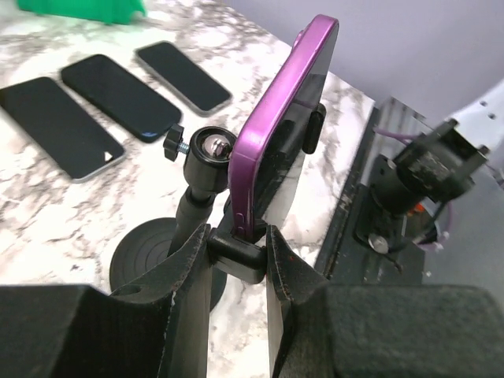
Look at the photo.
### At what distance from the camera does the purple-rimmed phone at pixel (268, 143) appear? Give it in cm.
8.1 cm

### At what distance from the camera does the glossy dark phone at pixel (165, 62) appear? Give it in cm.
46.4 cm

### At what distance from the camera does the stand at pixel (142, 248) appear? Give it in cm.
29.9 cm

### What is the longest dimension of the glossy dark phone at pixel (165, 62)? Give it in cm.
15.1 cm

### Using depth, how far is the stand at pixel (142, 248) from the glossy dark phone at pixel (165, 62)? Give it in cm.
30.1 cm

